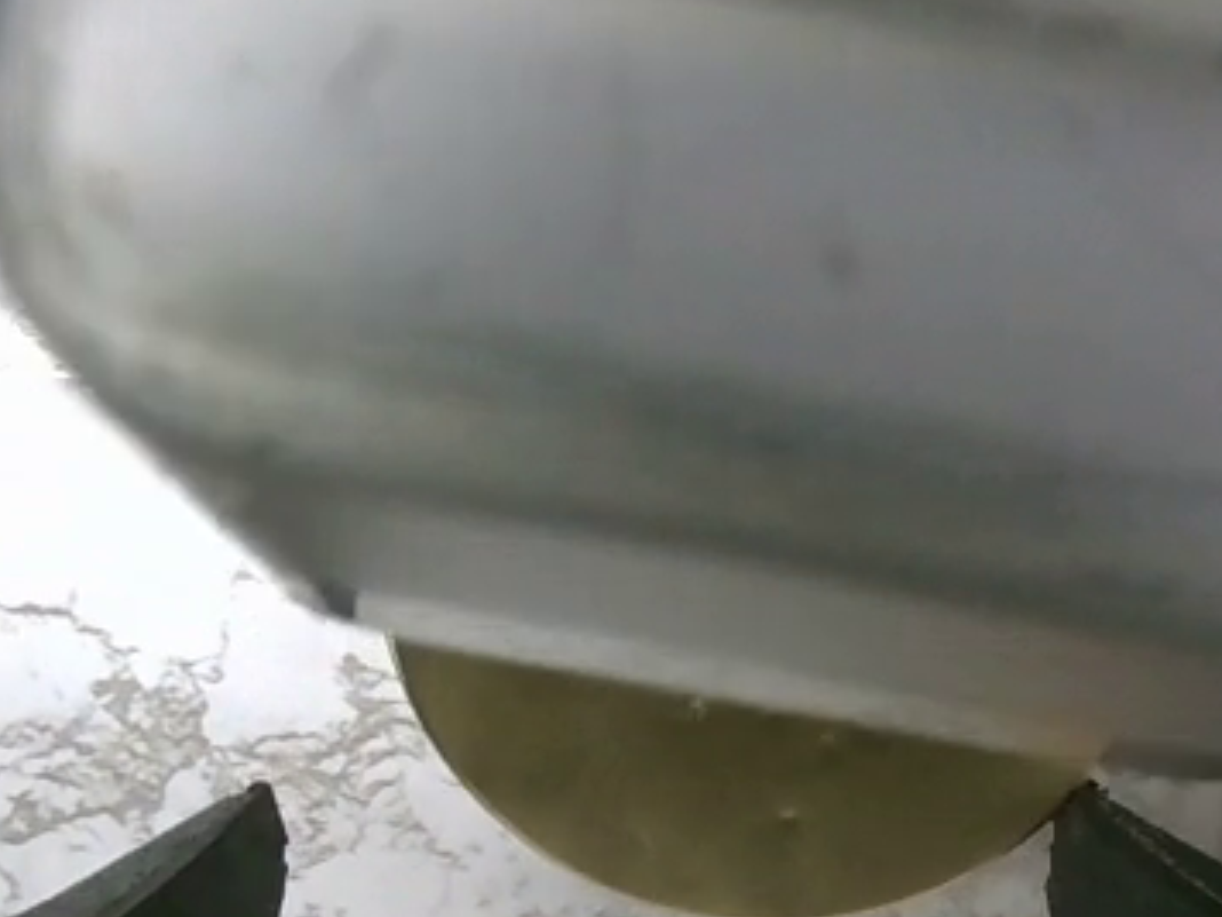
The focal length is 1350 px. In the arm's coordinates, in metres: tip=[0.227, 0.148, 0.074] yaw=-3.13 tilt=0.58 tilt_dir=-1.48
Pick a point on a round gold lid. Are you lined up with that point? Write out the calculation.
Round gold lid: at (695, 805)
Where the gripper would land: (659, 843)
Error right in the picture ≈ 0.004 m
Error up in the picture ≈ 0.006 m
Picture right, in the arm's axes = (cos(yaw), sin(yaw)) = (cos(-3.13), sin(-3.13)) = (-1.000, -0.012)
Picture up, in the arm's axes = (-sin(yaw), cos(yaw)) = (0.012, -1.000)
Move = error right * picture right + error up * picture up = 0.004 * (-1.000, -0.012) + 0.006 * (0.012, -1.000) = (-0.004, -0.006) m
New position = tip + move = (0.227, 0.148) + (-0.004, -0.006) = (0.223, 0.142) m
Distance to move = sqrt((-0.004)^2 + (-0.006)^2) = 0.007 m
Lined up (within 0.02 m)? 0.007 < 0.02, so yes
